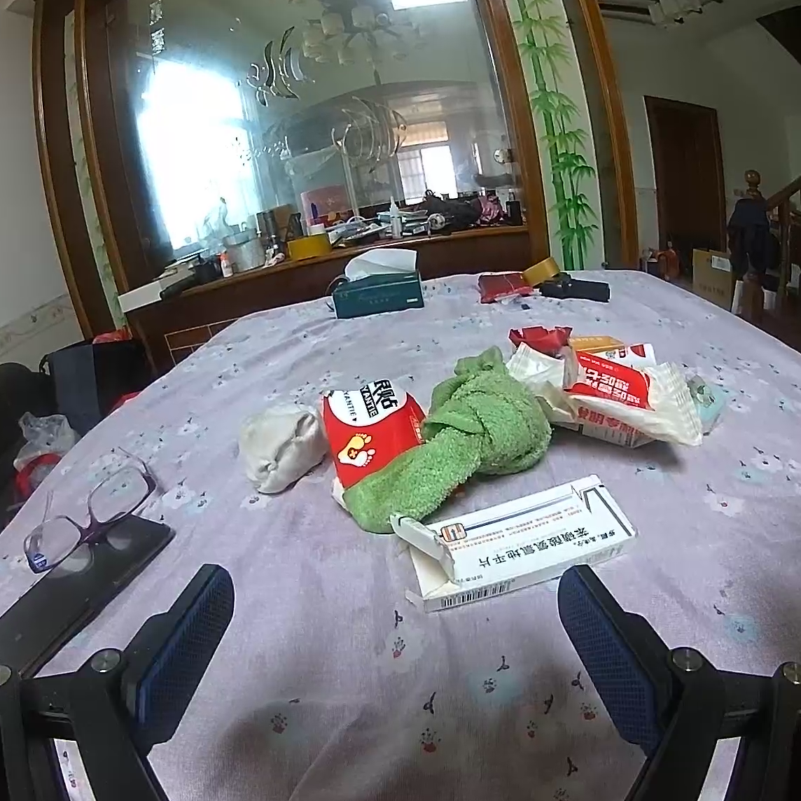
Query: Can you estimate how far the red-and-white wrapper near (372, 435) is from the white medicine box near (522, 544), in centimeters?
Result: approx 11.5 centimeters
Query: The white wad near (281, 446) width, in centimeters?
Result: roughly 6.1 centimeters
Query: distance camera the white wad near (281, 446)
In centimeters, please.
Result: 27.1 centimeters.
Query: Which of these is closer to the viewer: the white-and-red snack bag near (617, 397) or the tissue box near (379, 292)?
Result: Going with the white-and-red snack bag.
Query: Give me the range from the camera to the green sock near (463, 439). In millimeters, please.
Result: Its depth is about 230 millimeters.
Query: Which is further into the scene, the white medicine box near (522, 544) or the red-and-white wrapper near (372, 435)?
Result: The red-and-white wrapper sits farther back.
